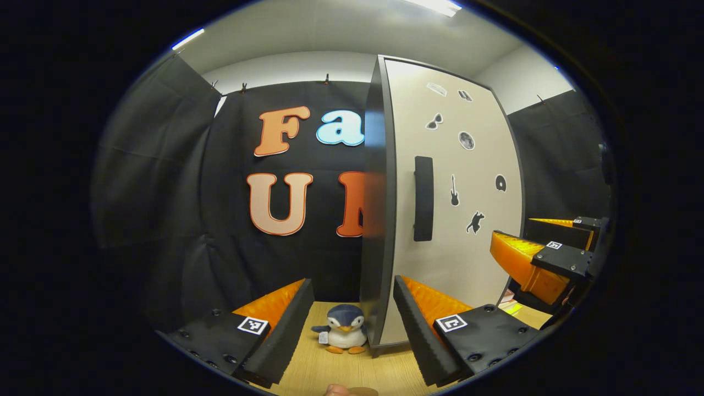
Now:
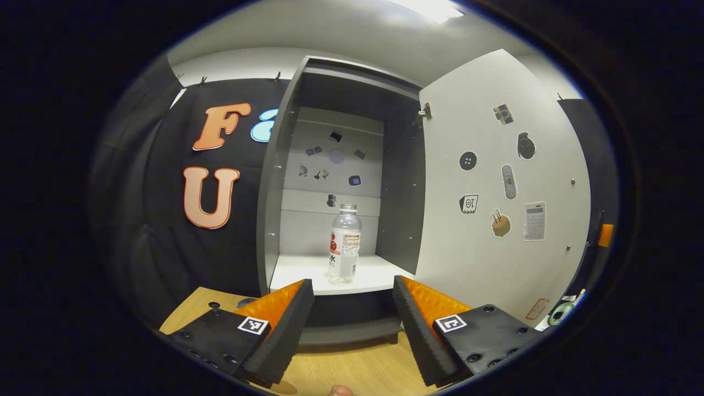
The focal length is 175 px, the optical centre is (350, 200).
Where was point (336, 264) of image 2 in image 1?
hidden
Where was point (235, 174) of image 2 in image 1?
[308, 177]
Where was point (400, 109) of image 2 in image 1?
hidden
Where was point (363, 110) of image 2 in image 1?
hidden
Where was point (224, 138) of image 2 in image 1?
[288, 143]
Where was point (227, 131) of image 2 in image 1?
[290, 135]
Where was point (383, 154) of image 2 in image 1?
hidden
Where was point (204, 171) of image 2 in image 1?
[272, 177]
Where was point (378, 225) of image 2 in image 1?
hidden
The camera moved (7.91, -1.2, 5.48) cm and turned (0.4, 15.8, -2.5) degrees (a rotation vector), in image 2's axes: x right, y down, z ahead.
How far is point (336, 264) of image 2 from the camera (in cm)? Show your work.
Match in image 1: hidden, so can't triangulate
Estimated depth ≈ 35.7 cm
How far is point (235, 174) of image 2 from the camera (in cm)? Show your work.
Match in image 1: (308, 177)
Lens distortion: too large to triangulate
Estimated depth ≈ 59.7 cm
